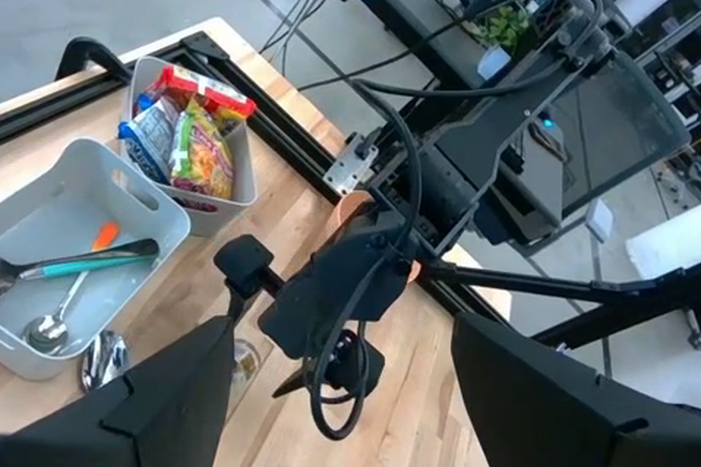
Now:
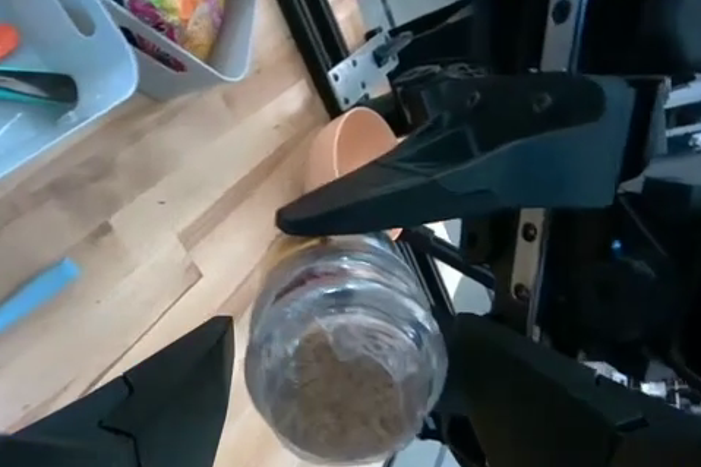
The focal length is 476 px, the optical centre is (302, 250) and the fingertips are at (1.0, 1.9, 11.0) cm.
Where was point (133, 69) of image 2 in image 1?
[187, 221]
